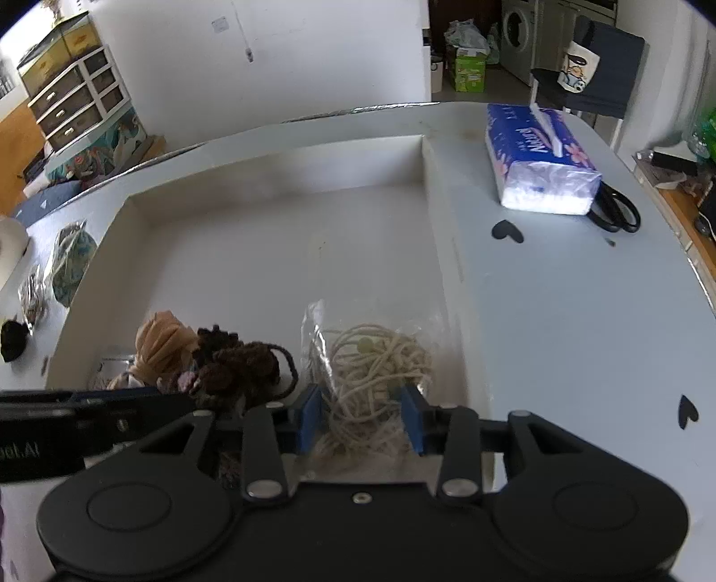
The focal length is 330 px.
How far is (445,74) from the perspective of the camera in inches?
79.81

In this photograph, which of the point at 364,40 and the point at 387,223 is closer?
the point at 387,223

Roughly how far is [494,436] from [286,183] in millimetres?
287

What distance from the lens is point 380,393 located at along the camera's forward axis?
0.143m

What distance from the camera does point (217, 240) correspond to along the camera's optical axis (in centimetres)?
29.1

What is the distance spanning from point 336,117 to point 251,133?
0.408ft

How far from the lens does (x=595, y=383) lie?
0.181 meters

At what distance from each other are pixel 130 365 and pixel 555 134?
403 mm

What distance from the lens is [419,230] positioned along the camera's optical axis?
10.37 inches

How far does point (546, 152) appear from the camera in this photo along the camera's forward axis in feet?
0.725

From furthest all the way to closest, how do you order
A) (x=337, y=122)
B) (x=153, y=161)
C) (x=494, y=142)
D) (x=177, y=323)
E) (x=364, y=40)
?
1. (x=364, y=40)
2. (x=153, y=161)
3. (x=337, y=122)
4. (x=494, y=142)
5. (x=177, y=323)

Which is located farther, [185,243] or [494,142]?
[185,243]

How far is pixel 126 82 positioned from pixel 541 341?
61.48 inches

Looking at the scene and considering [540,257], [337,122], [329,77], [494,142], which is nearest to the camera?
[540,257]

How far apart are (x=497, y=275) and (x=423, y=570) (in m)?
0.226

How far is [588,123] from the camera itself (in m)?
1.409

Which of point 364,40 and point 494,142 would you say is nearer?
point 494,142

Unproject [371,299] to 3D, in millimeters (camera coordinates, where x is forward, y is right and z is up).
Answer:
(236, 4, 8)

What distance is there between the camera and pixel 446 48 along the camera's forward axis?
5.808 feet

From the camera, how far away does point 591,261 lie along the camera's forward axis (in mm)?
229

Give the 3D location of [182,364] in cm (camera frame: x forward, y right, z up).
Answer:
(21.1, -13.1, -3.8)

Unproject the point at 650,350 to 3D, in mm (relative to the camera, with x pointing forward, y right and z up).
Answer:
(182, 216, -30)

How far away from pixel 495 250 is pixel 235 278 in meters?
0.213
